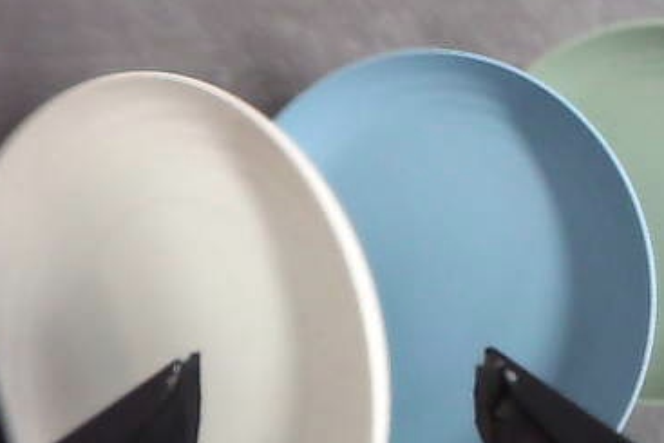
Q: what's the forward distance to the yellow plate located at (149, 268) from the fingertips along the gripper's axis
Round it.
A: 16 cm.
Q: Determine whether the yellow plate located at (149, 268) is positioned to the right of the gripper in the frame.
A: No.
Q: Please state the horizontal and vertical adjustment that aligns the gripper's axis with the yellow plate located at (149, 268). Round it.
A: Left 7 cm, down 5 cm.
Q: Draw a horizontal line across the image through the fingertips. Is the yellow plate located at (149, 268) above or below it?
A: Above.
